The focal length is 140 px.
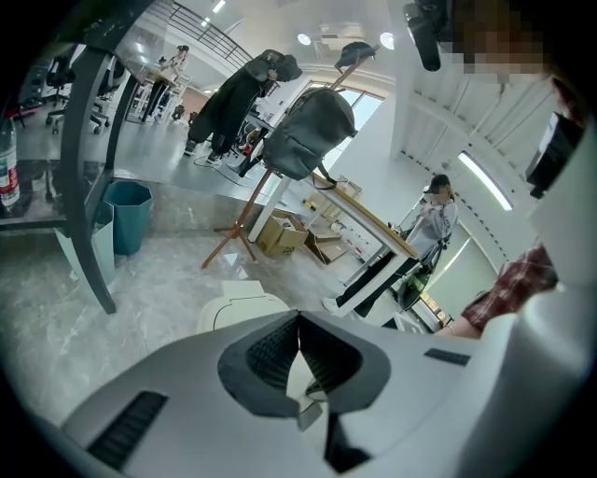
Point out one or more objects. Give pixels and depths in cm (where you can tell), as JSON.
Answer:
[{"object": "dark desk leg", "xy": [75, 187]}, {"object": "cardboard box", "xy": [280, 232], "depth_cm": 112.5}, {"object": "wooden coat stand", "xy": [250, 207]}, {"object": "bin", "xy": [239, 307], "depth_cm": 25.9}]

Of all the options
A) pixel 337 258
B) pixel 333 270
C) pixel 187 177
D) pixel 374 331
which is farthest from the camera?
pixel 337 258

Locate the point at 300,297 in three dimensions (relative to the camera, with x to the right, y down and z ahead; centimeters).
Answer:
(2.7, 44.5, 105.0)

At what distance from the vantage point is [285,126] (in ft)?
1.52

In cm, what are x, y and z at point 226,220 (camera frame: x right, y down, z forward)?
(-56.7, -15.6, 104.5)

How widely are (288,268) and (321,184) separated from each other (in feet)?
2.59

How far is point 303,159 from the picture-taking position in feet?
2.11

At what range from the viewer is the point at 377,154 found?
120.76 inches

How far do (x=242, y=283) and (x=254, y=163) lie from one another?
0.61 m

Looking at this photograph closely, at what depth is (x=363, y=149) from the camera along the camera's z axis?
3.24 m

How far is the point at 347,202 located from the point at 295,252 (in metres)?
0.97

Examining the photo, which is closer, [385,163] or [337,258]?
[337,258]

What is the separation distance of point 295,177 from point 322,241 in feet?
5.21

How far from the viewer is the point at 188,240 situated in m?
0.78

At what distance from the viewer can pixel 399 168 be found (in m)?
2.83

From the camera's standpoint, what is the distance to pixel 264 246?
1.23 m

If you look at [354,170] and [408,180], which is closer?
[408,180]

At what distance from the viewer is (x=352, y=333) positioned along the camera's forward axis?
0.212 feet
